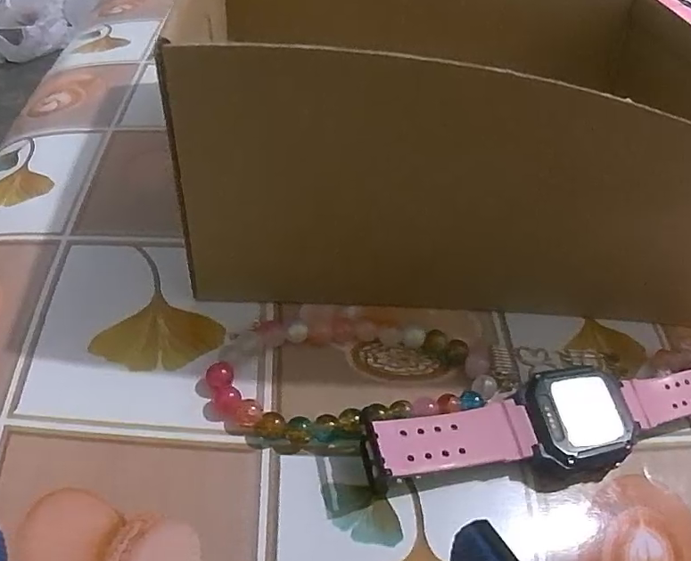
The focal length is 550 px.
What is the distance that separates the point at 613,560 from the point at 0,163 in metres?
0.37

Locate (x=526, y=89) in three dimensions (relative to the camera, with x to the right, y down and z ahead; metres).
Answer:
(0.055, -0.057, 0.150)

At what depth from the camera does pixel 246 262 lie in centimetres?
20.4

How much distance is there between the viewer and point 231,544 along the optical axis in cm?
15.5

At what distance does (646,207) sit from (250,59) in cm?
15.0

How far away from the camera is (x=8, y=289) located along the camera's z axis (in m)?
0.21

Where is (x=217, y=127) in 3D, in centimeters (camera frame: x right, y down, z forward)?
(-3.6, -4.7, 15.9)

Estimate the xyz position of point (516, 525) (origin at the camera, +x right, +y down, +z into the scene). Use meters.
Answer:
(0.064, 0.082, 0.173)

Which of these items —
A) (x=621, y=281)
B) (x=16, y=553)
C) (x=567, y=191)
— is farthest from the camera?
(x=621, y=281)

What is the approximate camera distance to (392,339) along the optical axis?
21.6 centimetres

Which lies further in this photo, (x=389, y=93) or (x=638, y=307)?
(x=638, y=307)

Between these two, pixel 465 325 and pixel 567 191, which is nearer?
pixel 567 191

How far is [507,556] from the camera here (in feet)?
0.30

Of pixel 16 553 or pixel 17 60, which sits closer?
pixel 16 553

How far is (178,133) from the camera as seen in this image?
16.0cm

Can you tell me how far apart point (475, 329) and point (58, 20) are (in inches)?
67.56

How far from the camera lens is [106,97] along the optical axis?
0.33 metres

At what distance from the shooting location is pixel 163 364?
0.20 meters

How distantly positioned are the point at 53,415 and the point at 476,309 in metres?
0.18

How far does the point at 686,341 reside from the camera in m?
0.24

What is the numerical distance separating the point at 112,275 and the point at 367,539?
152 mm

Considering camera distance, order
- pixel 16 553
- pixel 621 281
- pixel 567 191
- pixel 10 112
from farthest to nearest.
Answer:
pixel 10 112 → pixel 621 281 → pixel 567 191 → pixel 16 553

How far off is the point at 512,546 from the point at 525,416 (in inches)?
1.85
